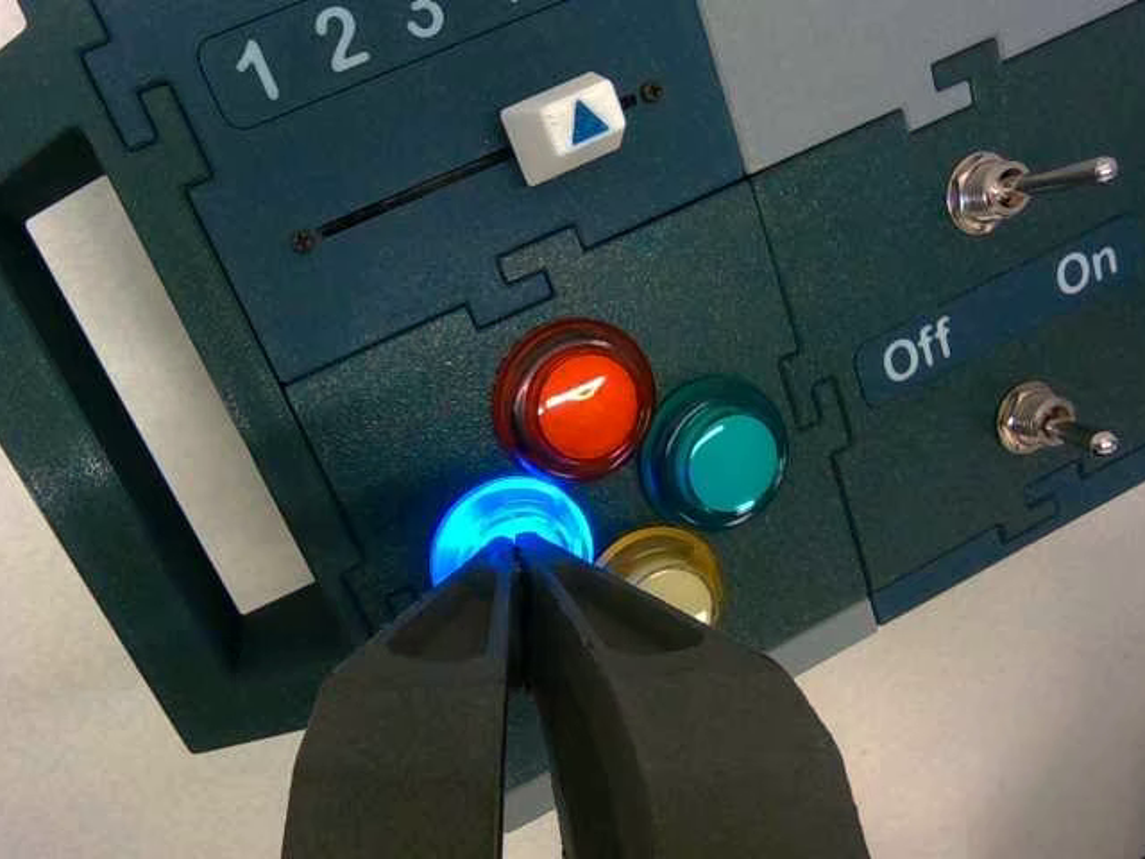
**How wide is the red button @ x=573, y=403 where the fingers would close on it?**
3.0 cm.

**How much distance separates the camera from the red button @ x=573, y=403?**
14.5 cm.

